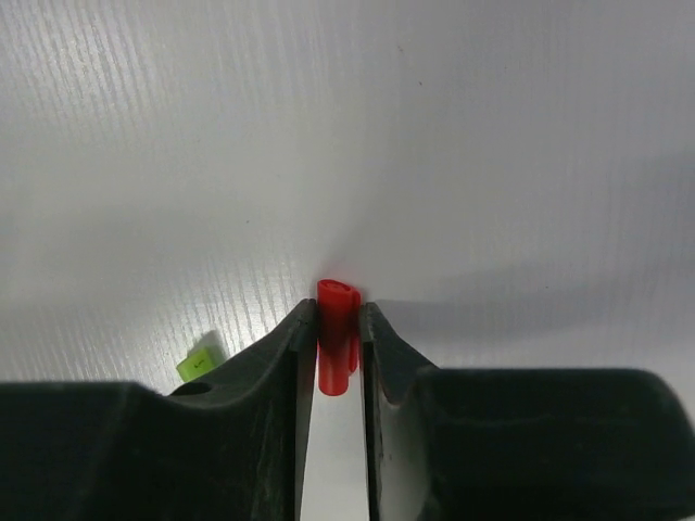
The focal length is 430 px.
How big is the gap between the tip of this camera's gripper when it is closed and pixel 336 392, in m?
0.034

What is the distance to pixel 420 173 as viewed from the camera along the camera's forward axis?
0.136 meters

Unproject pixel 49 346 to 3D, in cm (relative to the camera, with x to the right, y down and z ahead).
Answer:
(-11.9, 3.5, 16.4)

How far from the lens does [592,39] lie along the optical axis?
0.399 feet

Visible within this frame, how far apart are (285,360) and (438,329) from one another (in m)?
0.075

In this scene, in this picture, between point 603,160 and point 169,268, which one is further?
point 169,268

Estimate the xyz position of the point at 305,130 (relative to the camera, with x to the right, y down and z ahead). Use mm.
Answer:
(-16, -40, 134)

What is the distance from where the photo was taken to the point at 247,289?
0.152 m

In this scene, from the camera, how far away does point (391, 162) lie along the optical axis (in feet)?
0.445

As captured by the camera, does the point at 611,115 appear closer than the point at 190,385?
No

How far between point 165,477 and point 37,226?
149mm

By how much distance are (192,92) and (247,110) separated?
0.018 metres

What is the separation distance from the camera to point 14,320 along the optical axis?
0.162 m

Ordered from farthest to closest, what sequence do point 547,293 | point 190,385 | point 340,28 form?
point 547,293
point 340,28
point 190,385

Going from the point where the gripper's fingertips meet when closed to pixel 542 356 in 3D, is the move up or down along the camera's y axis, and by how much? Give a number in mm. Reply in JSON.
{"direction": "down", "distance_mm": 19}

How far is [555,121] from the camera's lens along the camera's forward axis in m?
0.129

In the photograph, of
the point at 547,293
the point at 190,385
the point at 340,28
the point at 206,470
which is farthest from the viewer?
the point at 547,293

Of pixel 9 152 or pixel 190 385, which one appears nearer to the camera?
pixel 190 385

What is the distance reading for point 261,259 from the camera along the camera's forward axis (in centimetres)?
14.8

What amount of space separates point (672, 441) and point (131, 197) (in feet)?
0.507

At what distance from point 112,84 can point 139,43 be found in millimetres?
16

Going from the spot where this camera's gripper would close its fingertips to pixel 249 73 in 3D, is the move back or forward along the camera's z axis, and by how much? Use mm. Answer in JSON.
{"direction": "back", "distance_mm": 19}

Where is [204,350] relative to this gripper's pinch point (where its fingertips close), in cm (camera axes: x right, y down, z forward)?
(-5.3, 1.7, 0.7)

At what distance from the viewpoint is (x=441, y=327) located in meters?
0.151

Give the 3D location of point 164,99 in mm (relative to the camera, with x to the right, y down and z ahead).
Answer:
(-61, -50, 134)

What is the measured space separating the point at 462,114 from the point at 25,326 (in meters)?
0.177

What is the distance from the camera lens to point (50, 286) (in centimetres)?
15.6
